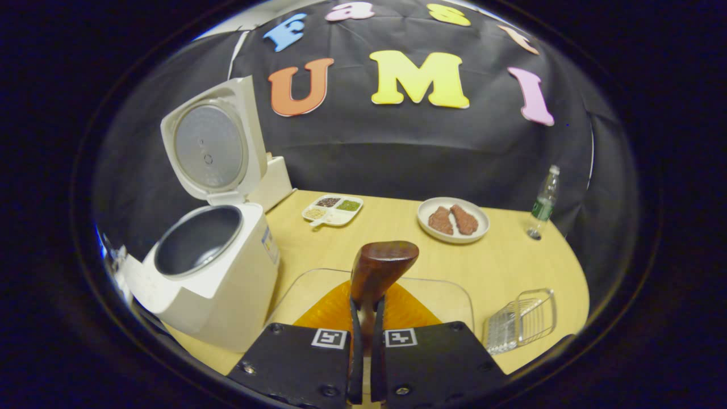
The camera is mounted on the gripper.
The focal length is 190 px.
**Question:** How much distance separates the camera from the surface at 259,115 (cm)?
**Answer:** 63.2 cm

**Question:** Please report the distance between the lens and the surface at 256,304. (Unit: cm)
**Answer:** 19.1 cm

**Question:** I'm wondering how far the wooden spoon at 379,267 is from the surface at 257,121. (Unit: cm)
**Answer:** 28.5 cm

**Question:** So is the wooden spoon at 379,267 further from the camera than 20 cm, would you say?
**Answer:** no

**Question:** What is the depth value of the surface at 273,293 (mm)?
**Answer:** 268 mm

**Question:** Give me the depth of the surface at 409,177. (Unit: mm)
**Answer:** 640 mm

